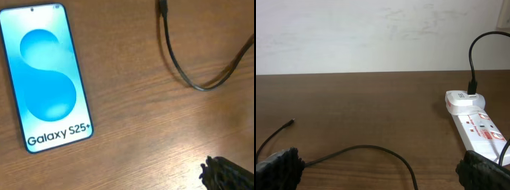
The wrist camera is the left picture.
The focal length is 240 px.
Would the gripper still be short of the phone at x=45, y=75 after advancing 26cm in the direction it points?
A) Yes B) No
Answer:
B)
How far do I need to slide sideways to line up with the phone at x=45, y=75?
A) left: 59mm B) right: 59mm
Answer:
A)
